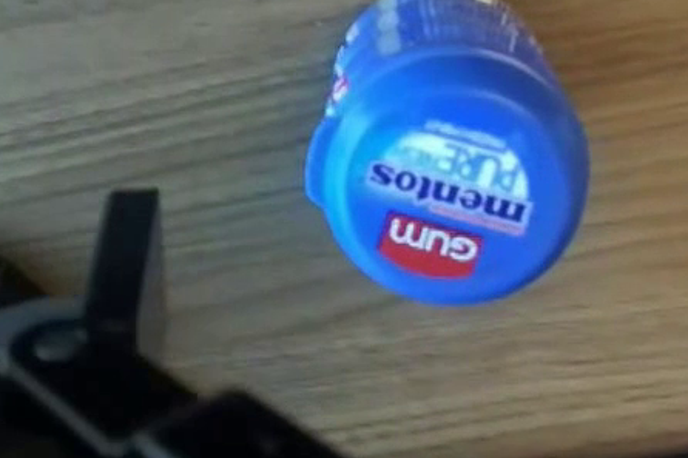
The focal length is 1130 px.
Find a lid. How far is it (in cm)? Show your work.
Position in the image: (446, 158)
Endpoints: (360, 267), (548, 80)
Apparent size = √((548 - 360)² + (267 - 80)²) = 265 px
Actual size ≈ 5.4 cm
Distance = focal length × actual size / apparent size = 1130 × 5.4 / 265 = 23.0 cm
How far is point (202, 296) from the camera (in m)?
0.353
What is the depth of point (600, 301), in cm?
33.7
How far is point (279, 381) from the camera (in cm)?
35.8
